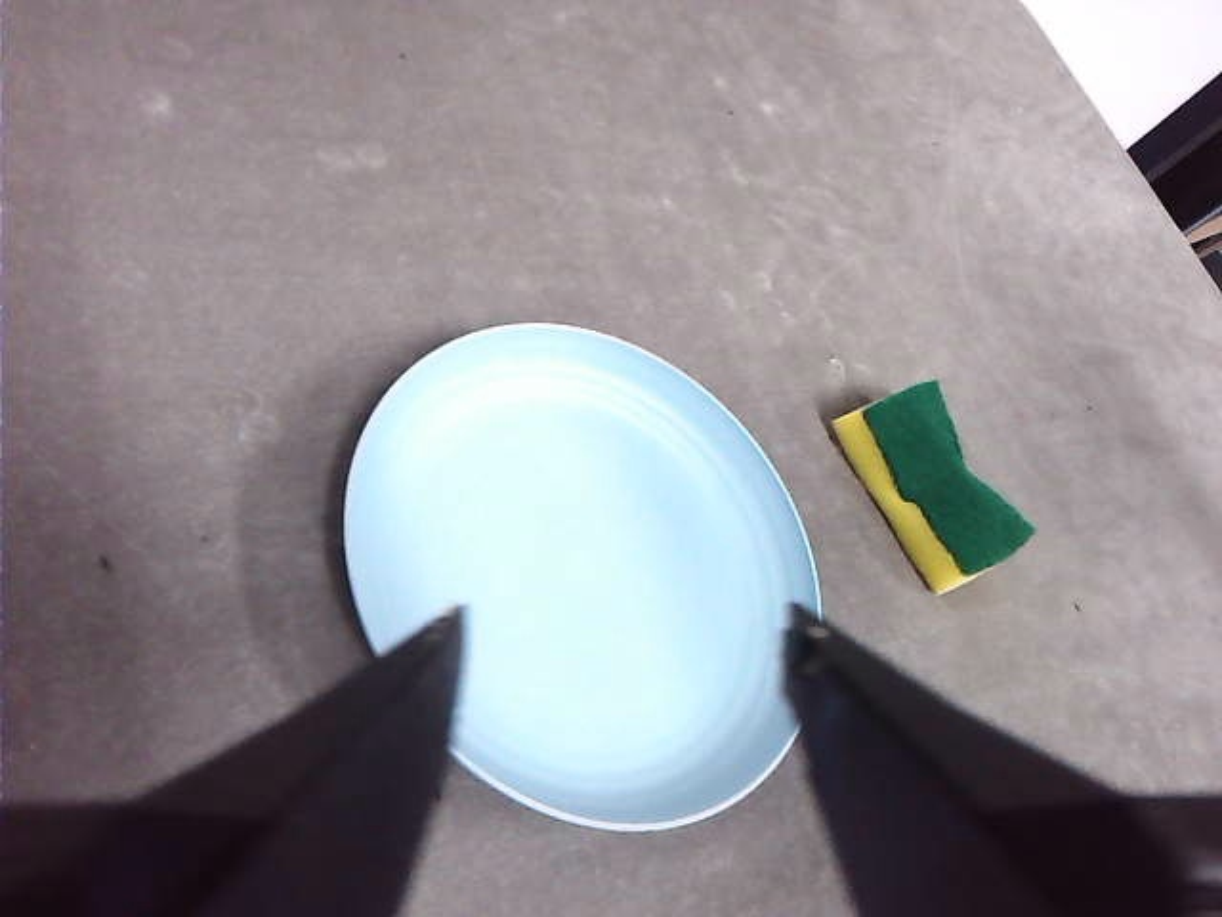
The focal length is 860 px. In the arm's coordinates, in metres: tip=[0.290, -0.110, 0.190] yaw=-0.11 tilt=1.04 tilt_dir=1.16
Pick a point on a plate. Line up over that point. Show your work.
Plate: pixel (548, 482)
Spot straight below the gripper: (357, 853)
Offset right in the image: about 0.050 m
Offset up in the image: about 0.141 m
Image right, in the arm's axes = (cos(yaw), sin(yaw)) = (cos(-0.11), sin(-0.11)) = (0.994, -0.110)
Image up, in the arm's axes = (-sin(yaw), cos(yaw)) = (0.110, 0.994)
Move = offset right * image right + offset up * image up = 0.050 * (0.994, -0.110) + 0.141 * (0.110, 0.994) = (0.065, 0.135) m
New position = tip + move = (0.290, -0.110) + (0.065, 0.135) = (0.355, 0.025) m
Distance to move = sqrt(0.065^2 + 0.135^2) = 0.150 m
Lined up already (within 0.02 m)? 0.150 >= 0.02, so no
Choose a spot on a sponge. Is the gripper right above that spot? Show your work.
Sponge: pixel (957, 526)
Spot straight below the gripper: (357, 853)
Offset right in the image: about 0.264 m
Offset up in the image: about 0.169 m
Image right, in the arm's axes = (cos(yaw), sin(yaw)) = (cos(-0.11), sin(-0.11)) = (0.994, -0.110)
Image up, in the arm's axes = (-sin(yaw), cos(yaw)) = (0.110, 0.994)
Move = offset right * image right + offset up * image up = 0.264 * (0.994, -0.110) + 0.169 * (0.110, 0.994) = (0.281, 0.139) m
New position = tip + move = (0.290, -0.110) + (0.281, 0.139) = (0.571, 0.029) m
Distance to move = sqrt(0.281^2 + 0.139^2) = 0.313 m
Lined up (within 0.02 m)? 0.313 >= 0.02, so no
